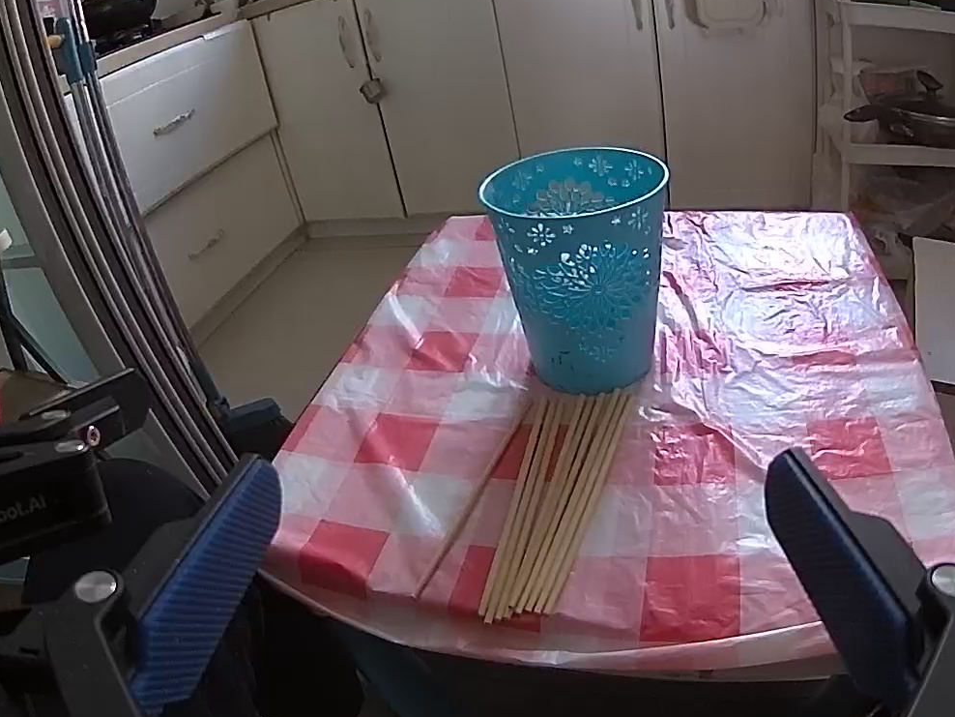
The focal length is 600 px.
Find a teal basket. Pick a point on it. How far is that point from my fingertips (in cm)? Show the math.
Where the fingertips would meet: pixel (528, 457), depth ≈ 12.9 cm
Teal basket: pixel (607, 233), depth ≈ 37.5 cm
Ahead = object depth - fingertip depth = 37.5 - 12.9 = 24.6 cm
Right of the fingertips ≈ 5.2 cm
Down from the fingertips ≈ -7.5 cm
Straight-line distance = √(ahead² + right² + down²) = √(24.6² + 5.2² + (-7.5)²) = 26.2 cm
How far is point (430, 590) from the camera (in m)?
0.32
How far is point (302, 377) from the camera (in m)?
1.25
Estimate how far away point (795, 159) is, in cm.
130.5
